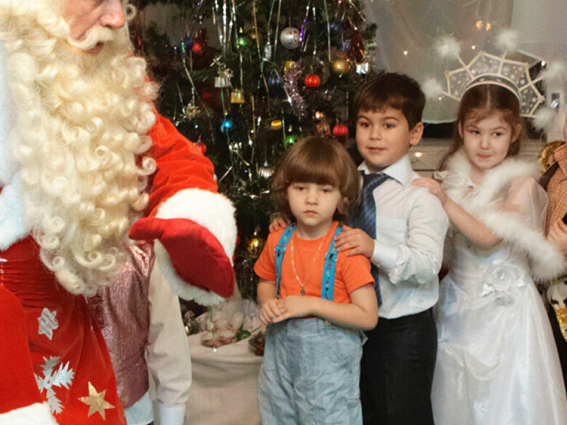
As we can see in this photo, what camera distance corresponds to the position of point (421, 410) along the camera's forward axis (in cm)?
323

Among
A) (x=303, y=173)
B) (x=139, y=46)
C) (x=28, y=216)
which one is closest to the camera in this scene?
(x=28, y=216)

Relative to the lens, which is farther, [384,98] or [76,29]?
[384,98]

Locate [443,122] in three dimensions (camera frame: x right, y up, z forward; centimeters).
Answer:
(77, 43, 446)

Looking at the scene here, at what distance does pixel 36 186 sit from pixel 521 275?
2.06 meters

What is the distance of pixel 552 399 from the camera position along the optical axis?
3.30 meters

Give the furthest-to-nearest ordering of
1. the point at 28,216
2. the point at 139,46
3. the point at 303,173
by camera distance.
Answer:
1. the point at 139,46
2. the point at 303,173
3. the point at 28,216

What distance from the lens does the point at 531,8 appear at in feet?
13.4

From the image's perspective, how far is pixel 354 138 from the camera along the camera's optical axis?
3.82 meters

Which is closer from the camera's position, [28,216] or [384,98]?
[28,216]

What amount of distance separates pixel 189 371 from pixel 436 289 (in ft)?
3.26

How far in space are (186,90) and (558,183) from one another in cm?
163

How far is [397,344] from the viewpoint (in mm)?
3204

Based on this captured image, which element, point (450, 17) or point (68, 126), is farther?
point (450, 17)

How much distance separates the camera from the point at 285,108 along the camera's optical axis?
393 centimetres

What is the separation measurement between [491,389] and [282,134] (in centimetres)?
140

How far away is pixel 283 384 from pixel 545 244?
1033 millimetres

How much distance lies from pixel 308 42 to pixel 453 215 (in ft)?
3.89

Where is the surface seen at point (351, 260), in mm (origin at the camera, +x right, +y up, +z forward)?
(221, -156, 3039)

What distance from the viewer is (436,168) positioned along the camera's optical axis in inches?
157

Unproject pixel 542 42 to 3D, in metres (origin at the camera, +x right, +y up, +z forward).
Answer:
(1.14, 0.75, 4.05)

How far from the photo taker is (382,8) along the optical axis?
4462mm

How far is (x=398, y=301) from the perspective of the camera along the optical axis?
10.5 ft
